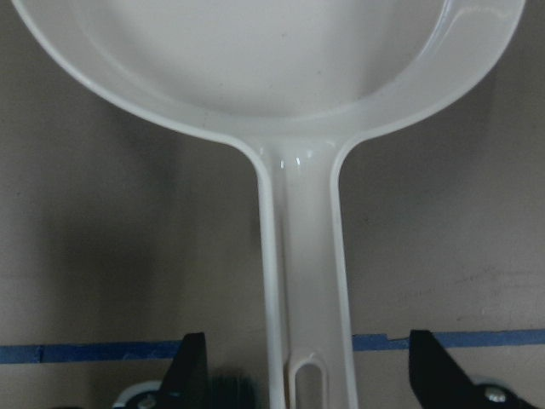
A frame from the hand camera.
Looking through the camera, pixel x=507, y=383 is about 9.7 in away.
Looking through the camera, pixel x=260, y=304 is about 8.6 in away.
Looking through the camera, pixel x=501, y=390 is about 4.1 in away.
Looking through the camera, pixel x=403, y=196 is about 8.8 in away.
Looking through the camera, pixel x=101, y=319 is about 8.2 in away.
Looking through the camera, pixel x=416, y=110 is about 6.0 in away.
